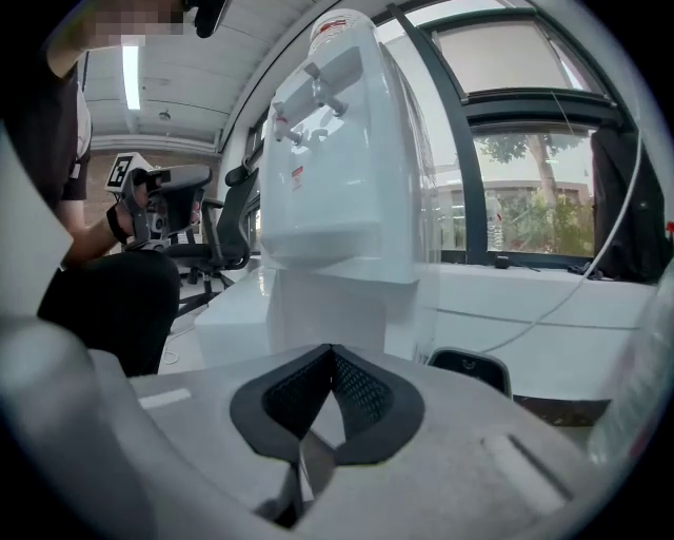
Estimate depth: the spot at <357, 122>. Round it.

16 centimeters.

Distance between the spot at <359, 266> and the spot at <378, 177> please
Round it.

9 centimeters.

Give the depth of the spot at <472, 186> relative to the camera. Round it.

44 centimeters.

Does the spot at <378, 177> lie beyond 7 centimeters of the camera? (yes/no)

Yes.

